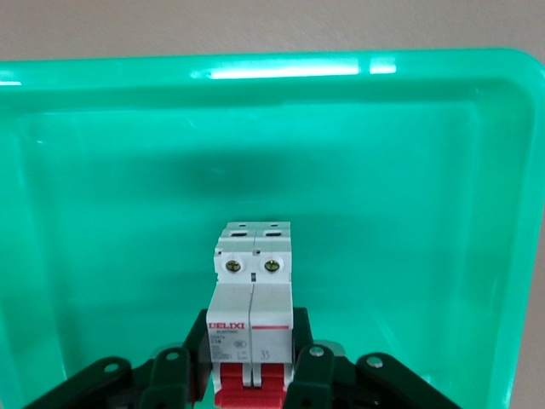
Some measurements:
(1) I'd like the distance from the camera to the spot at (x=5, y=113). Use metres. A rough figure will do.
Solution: 0.19 m.
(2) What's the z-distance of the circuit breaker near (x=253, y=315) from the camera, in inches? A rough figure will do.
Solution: 5 in.
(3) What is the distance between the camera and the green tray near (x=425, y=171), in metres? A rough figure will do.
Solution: 0.21 m.
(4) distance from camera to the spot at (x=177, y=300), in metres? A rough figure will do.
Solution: 0.23 m.
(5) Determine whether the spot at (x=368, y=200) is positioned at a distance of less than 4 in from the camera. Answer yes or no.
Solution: No.
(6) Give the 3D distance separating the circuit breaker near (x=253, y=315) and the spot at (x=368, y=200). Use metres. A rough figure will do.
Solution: 0.11 m.
